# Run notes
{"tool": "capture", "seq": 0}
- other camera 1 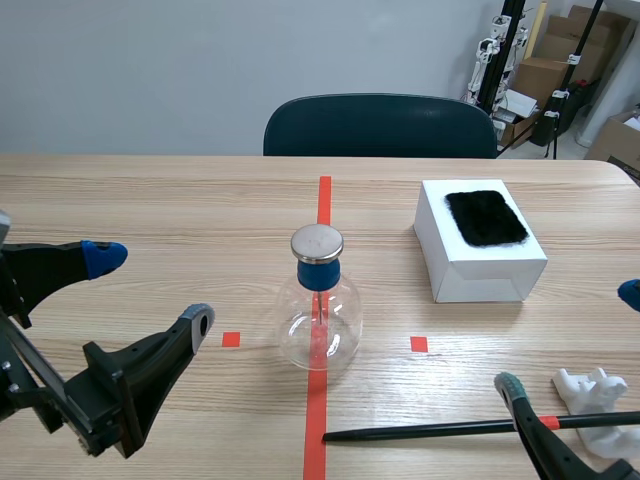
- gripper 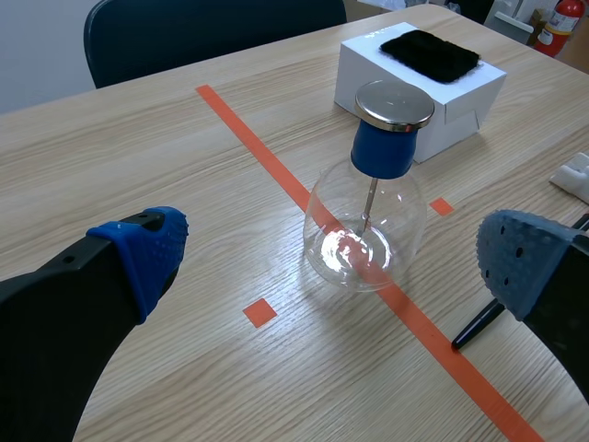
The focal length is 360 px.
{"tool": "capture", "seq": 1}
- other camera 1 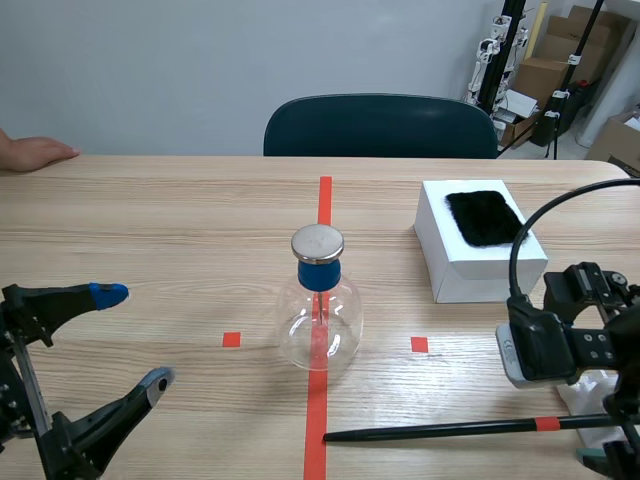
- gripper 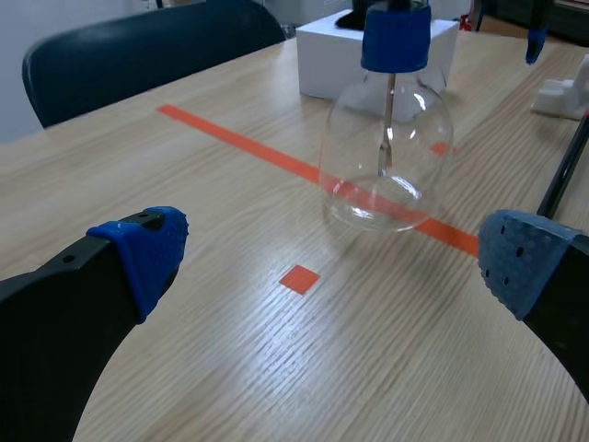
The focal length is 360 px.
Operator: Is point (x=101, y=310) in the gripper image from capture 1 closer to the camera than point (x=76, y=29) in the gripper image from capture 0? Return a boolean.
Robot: True
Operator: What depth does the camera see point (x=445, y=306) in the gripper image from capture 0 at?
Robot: 11.8 inches.
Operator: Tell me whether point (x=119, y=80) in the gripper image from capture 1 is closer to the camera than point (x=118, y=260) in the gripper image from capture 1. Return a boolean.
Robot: False
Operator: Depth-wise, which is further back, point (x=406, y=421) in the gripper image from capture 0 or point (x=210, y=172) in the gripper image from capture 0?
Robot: Point (x=210, y=172) in the gripper image from capture 0.
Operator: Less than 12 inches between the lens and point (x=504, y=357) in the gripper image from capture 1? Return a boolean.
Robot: True
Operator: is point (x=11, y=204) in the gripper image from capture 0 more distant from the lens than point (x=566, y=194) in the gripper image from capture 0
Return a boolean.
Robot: False
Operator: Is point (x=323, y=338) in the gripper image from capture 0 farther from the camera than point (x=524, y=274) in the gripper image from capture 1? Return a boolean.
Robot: True
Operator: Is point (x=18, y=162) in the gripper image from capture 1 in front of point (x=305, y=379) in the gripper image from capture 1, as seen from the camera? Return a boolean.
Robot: False
